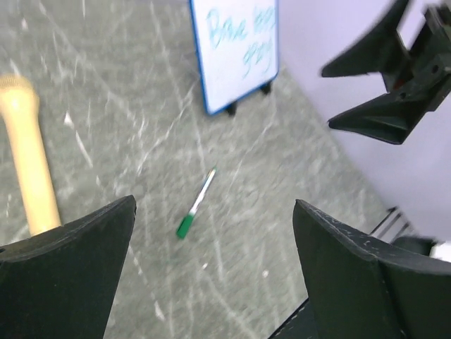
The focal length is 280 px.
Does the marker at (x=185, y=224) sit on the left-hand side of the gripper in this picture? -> Yes
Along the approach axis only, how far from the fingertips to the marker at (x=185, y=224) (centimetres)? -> 12.1 cm
